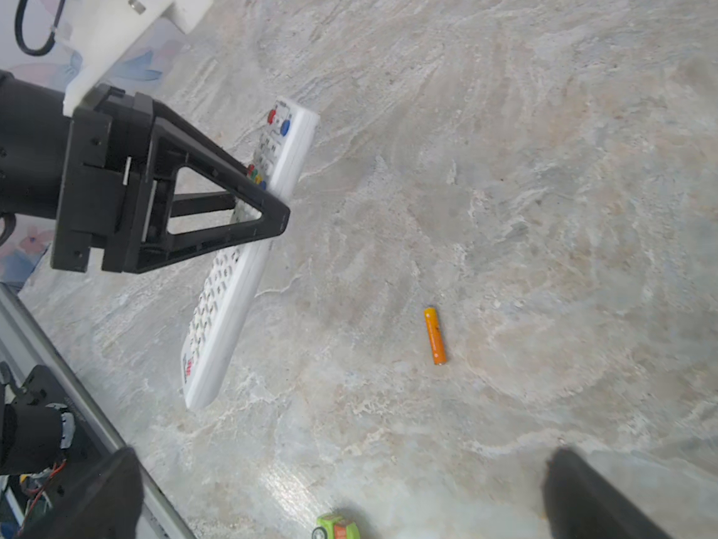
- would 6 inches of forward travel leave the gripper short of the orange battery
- yes
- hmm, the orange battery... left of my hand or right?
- right
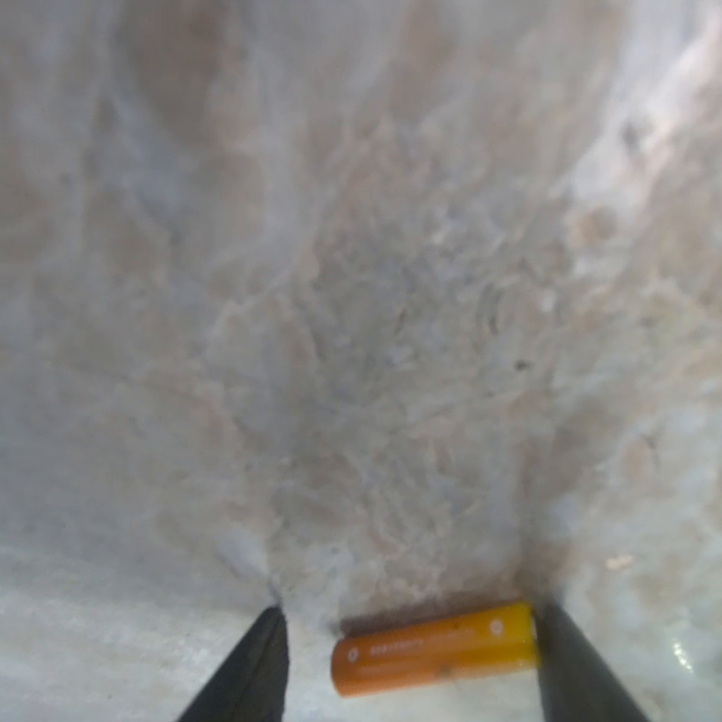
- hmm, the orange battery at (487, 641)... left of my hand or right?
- right
